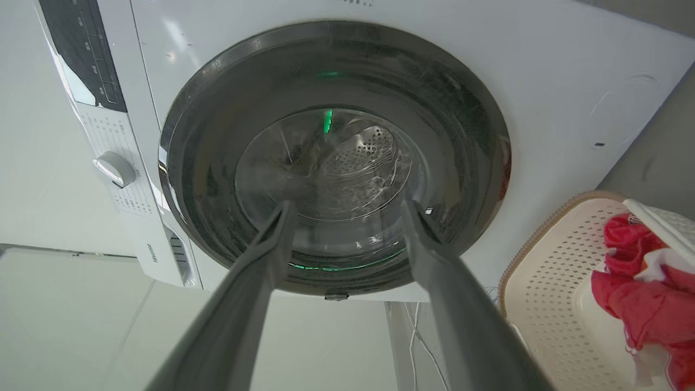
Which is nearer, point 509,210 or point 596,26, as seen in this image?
point 596,26

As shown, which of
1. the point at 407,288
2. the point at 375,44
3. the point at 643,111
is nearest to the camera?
the point at 375,44

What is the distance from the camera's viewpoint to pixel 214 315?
6.8cm

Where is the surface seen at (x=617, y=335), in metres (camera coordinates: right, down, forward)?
(0.450, 0.236, 0.416)

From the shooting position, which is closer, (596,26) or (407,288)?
(596,26)

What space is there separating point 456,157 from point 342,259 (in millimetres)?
292

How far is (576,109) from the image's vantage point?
1.219 ft

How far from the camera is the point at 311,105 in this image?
30.9 cm

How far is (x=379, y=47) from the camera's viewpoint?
10.34 inches

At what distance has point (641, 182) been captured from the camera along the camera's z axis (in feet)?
1.336

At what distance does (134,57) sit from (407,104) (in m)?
0.331

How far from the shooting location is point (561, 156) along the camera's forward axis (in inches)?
16.37

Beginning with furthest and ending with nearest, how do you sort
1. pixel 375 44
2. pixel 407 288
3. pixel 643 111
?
pixel 407 288
pixel 643 111
pixel 375 44

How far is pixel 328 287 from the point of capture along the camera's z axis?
0.531m

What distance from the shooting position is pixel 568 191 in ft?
1.512

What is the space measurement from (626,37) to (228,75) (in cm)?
48.4

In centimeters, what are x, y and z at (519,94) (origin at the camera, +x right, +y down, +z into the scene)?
(23.2, -13.0, 35.3)

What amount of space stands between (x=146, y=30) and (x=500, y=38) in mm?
406

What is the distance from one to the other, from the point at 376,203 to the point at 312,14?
30.6cm

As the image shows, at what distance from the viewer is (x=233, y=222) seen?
0.435m

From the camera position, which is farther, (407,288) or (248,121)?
(407,288)

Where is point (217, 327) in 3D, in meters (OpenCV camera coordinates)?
(-0.032, 0.033, 0.066)

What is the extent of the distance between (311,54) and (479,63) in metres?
0.208
